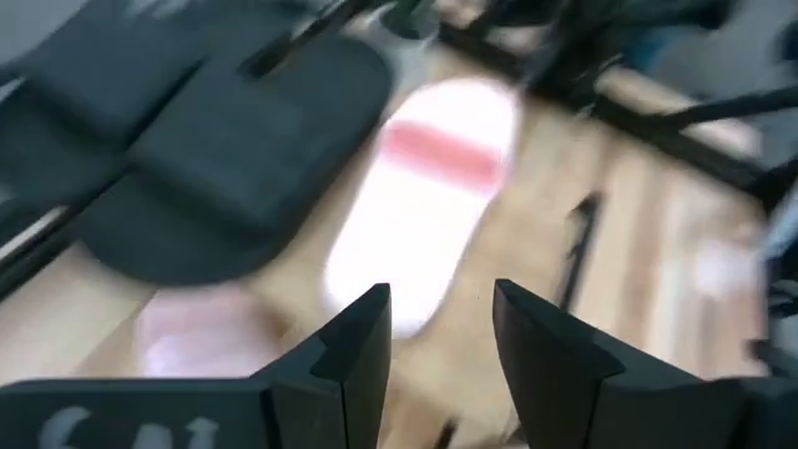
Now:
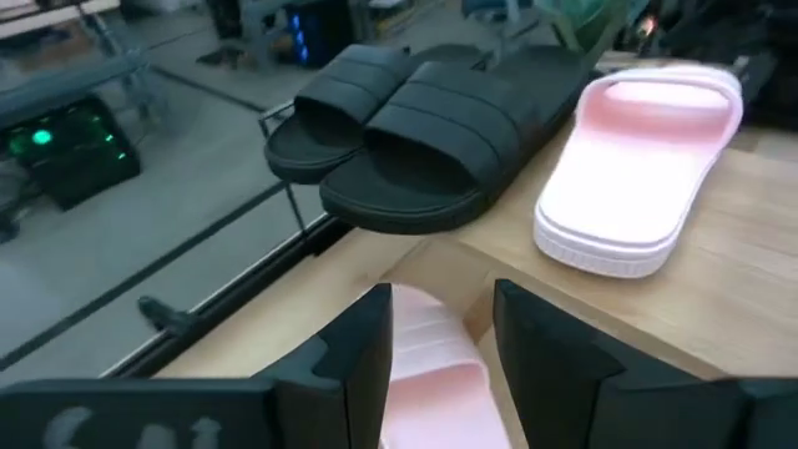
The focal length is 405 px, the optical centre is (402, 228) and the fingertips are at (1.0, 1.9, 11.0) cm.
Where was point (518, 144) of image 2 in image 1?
[308, 182]
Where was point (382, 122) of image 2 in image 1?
[150, 157]
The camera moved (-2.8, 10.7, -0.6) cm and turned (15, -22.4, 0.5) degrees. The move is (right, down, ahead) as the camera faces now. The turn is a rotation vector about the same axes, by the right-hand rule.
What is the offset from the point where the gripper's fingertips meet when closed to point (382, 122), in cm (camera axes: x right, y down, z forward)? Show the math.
Same point in image 1: (150, 157)
Lens distortion: small
Without the rotation = (150, 157) rotated by (-15, 22.4, -0.5) degrees = (336, 269)
Disparity in y = 269 - 122 = 147 px
Pixels from centre = 269 - 228 = 41 px
Depth = (focal length * move down - pixels from centre * move ahead) / disparity = (405 * 10.7 - 41 * (-0.6)) / 147 = (4333.5 - (-24.6)) / 147 = 4358.1 / 147 = 29.6 cm
Right of the camera = (x - centre x) * depth / focal length = (382 - 402) * 29.6 / 405 = -1.5 cm
Down from the camera = (y - centre y) * depth / focal length = (122 - 228) * 29.6 / 405 = -7.7 cm
From the fingertips = (right, down, depth) - fingertips = (-1.5, -7.7, 29.6) - (1.0, 1.9, 11.0) = (-2.5, -9.6, 18.6) cm
Would closing now pinch that exact spot? no
